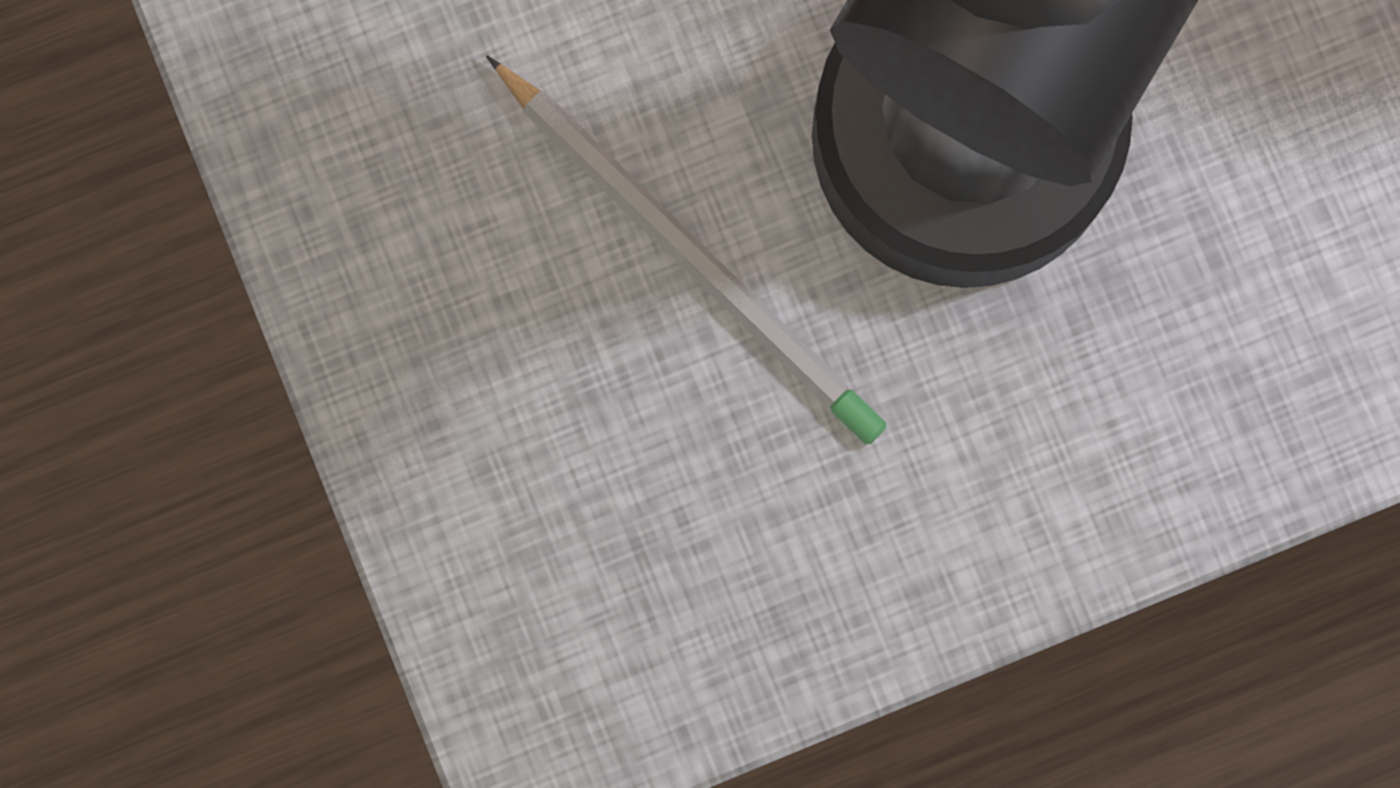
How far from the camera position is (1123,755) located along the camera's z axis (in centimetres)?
146.5

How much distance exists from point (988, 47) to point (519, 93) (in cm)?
22.8

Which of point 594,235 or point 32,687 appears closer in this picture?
point 594,235

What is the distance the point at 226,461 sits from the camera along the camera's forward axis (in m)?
1.482

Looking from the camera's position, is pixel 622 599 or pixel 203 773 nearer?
pixel 622 599

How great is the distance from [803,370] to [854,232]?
0.039 metres

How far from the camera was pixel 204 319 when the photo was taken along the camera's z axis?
149.1 centimetres

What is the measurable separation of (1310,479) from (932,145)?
153 millimetres

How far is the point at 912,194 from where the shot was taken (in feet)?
2.385

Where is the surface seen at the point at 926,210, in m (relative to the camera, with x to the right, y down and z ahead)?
(0.058, -0.047, 0.726)

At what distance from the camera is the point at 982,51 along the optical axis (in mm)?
556

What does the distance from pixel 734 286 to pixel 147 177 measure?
81.0cm

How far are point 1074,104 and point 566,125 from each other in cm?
22.4

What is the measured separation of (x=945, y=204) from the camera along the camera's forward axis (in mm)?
727

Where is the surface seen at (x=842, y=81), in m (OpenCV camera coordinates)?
(0.036, -0.080, 0.730)

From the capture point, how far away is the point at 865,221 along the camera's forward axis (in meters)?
0.729

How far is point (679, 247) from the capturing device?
0.753 metres

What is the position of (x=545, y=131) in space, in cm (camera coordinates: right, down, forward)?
(-4.1, -7.0, 75.9)

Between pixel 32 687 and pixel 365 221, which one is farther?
pixel 32 687

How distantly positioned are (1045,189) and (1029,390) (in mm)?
59

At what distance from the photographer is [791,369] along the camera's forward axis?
75.2cm
